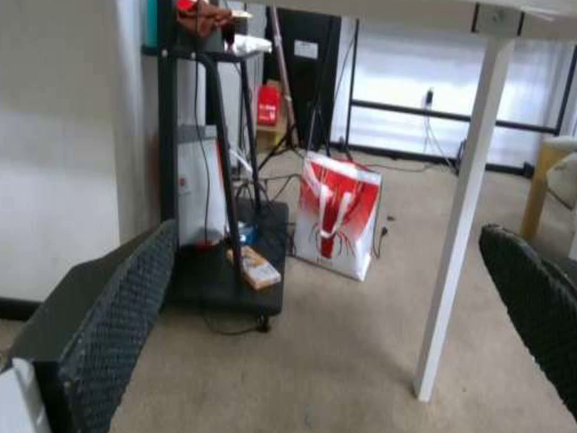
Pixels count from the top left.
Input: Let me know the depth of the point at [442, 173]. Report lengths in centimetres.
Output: 271.2
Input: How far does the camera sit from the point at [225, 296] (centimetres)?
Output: 106.5
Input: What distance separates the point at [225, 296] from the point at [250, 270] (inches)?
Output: 4.2
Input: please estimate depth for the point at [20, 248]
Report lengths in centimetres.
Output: 95.6
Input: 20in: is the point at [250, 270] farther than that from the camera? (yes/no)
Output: Yes
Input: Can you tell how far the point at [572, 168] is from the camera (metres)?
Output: 1.498
